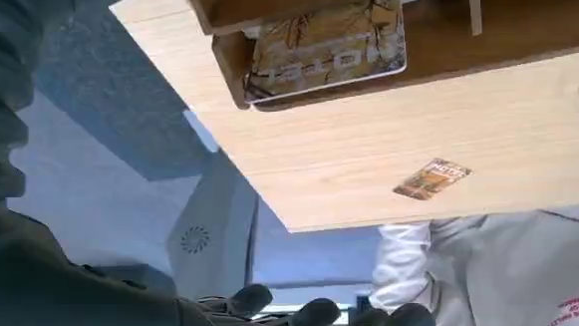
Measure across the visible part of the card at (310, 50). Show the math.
True size ~ 5.3 cm
Edges: (251, 63), (403, 30)
Apparent size = sqrt((403 - 251)**2 + (63 - 30)**2) = 156 px
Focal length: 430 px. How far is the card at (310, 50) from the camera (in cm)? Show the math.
Depth = focal length * true size / apparent size = 430 * 5.3 / 156 = 14.6 cm
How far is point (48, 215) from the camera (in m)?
2.401
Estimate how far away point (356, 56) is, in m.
0.137
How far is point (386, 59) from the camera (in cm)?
13.1
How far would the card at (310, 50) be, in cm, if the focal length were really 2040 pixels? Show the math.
Depth = focal length * true size / apparent size = 2040 * 5.3 / 156 = 69.3 cm
